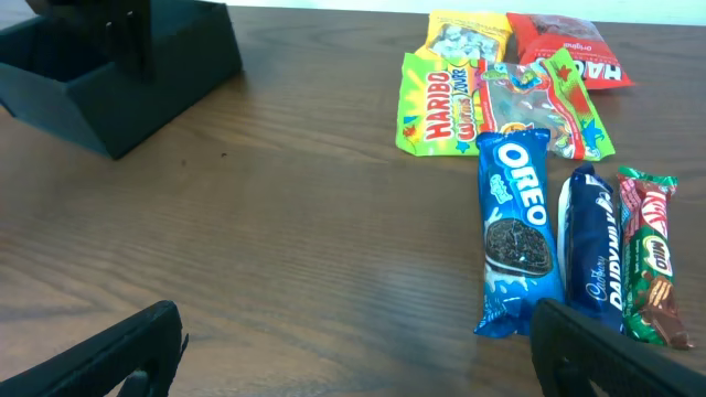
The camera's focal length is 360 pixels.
[request] If a tool sweeps the KitKat bar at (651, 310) rightward in the camera image, does the KitKat bar get closer to the Oreo pack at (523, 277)?
[reply] No.
[request] From the camera's view, if a tape measure were pulled out from the gripper to reach the Oreo pack, which way would it extend, left or right?
[reply] Right.
[request] Would the KitKat bar survive a crop that discards the right half of the image?
[reply] No.
